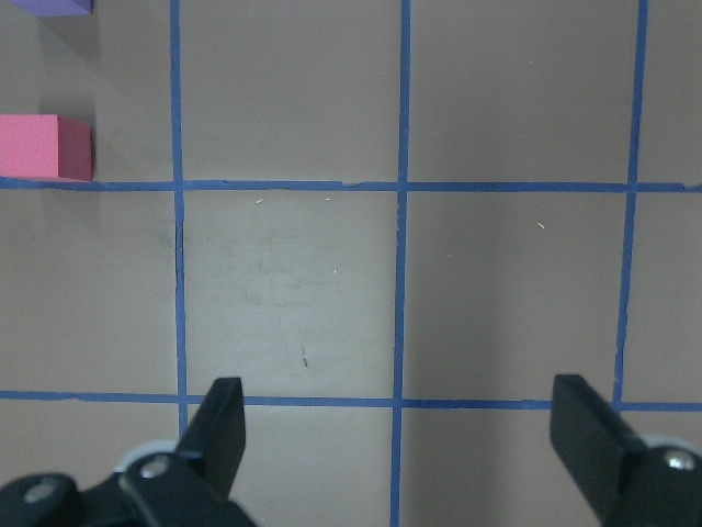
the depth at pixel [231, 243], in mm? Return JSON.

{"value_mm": 550}

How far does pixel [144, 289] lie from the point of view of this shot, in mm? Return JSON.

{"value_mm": 557}

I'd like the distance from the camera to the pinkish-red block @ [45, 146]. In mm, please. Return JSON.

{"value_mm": 485}

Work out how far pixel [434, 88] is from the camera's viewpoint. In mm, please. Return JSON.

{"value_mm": 528}

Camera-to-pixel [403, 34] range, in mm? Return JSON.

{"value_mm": 523}

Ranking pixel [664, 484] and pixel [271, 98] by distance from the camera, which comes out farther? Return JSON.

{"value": "pixel [271, 98]"}

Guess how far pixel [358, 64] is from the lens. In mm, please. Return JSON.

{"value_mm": 528}

